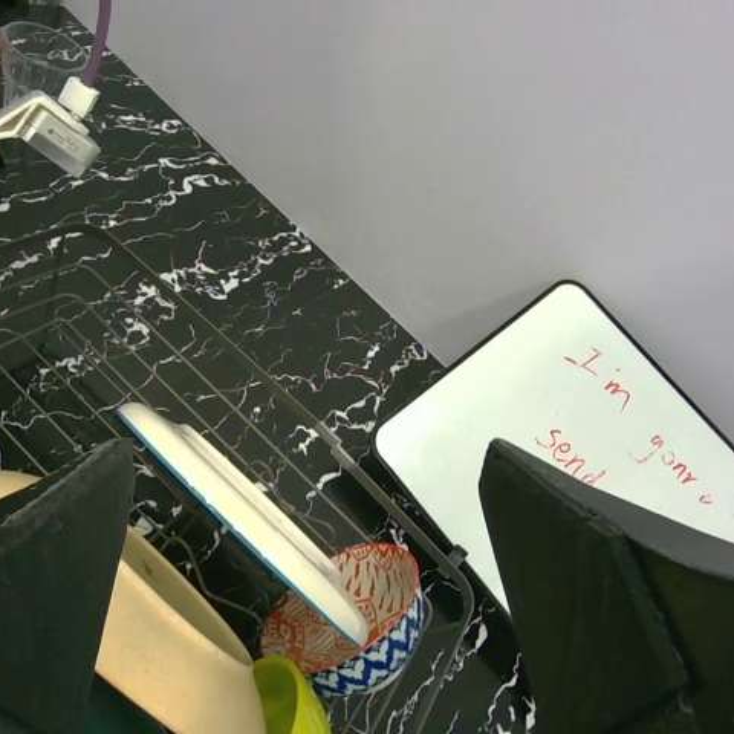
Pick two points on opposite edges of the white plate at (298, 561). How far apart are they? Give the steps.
Actual size: about 17.6 cm
Edges: (138, 404), (367, 633)
Apparent size = sqrt((367 - 138)^2 + (633 - 404)^2) = 324 px
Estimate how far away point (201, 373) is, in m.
0.571
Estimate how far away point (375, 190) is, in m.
0.726
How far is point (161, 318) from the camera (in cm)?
59.0
